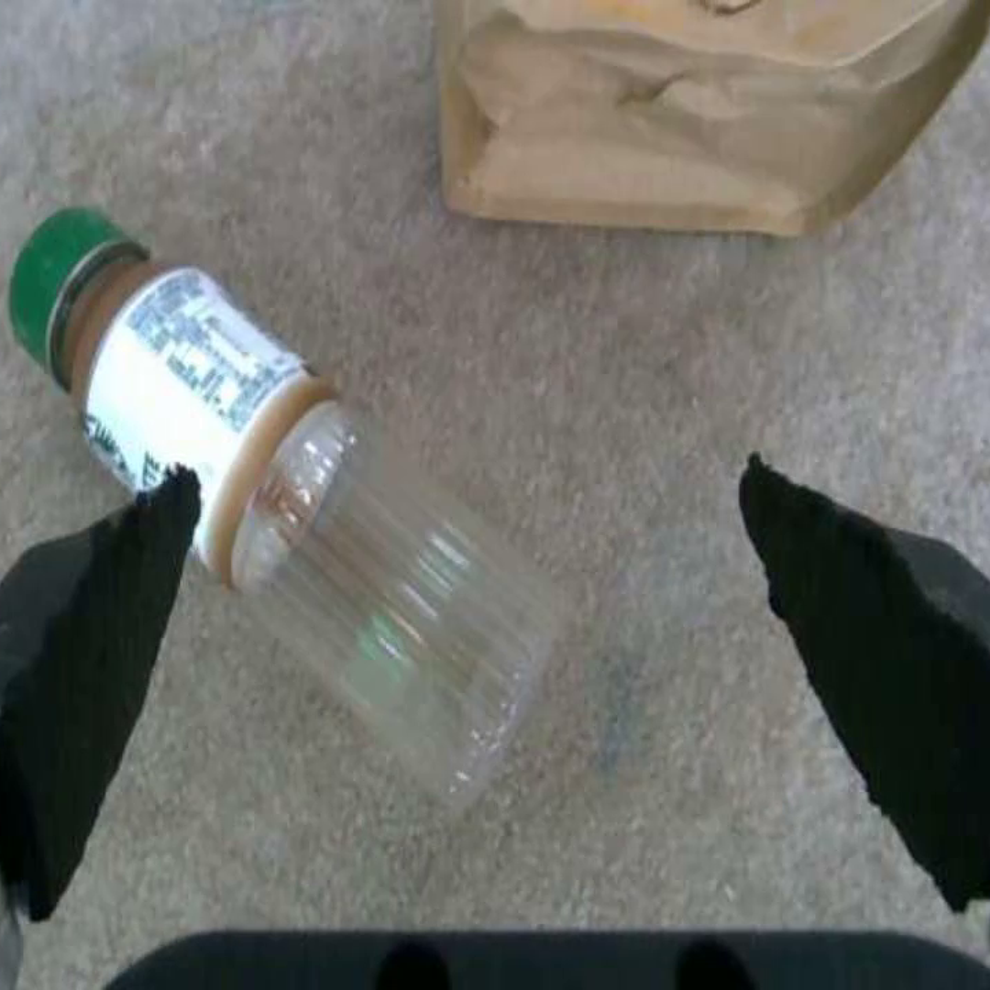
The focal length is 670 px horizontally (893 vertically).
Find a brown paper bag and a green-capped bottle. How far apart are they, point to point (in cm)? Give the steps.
Brown paper bag: at (710, 117), depth ≈ 20.4 cm
Green-capped bottle: at (283, 488), depth ≈ 16.9 cm
Difference across the image ≈ 14.9 cm
Depth difference = 20.4 - 16.9 = 3.5 cm
Total distance = √(difference across the image² + depth difference²) = √(14.9² + 3.5²) = 15.3 cm
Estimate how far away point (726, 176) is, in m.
0.221
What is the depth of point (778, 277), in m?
0.237
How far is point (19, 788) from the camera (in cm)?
7.2
